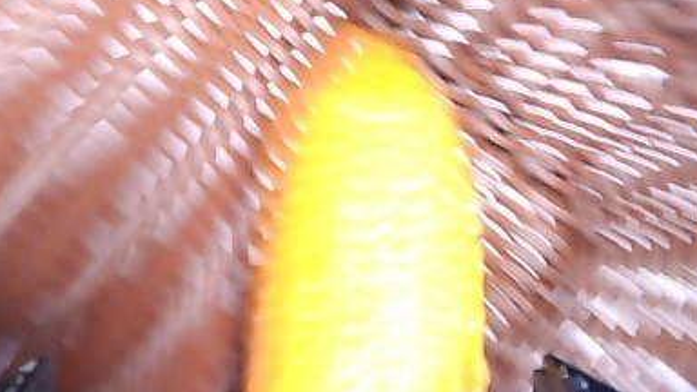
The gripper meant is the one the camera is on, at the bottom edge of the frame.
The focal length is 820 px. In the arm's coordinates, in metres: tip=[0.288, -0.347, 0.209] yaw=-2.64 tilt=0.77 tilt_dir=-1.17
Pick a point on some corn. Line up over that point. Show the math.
Corn: pixel (365, 385)
Spot straight below the gripper: (296, 387)
Error right in the picture ≈ 0.010 m
Error up in the picture ≈ -0.001 m
Picture right, in the arm's axes = (cos(yaw), sin(yaw)) = (cos(-2.64), sin(-2.64)) = (-0.877, -0.481)
Picture up, in the arm's axes = (-sin(yaw), cos(yaw)) = (0.481, -0.877)
Move = error right · picture right + error up · picture up = 0.010 · (-0.877, -0.481) + (-0.001) · (0.481, -0.877) = (-0.009, -0.004) m
Goal = tip + move = (0.288, -0.347) + (-0.009, -0.004) = (0.279, -0.351) m
Distance to move = √((-0.009)² + (-0.004)²) = 0.010 m
Lined up already (within 0.02 m)? 0.010 < 0.02, so yes
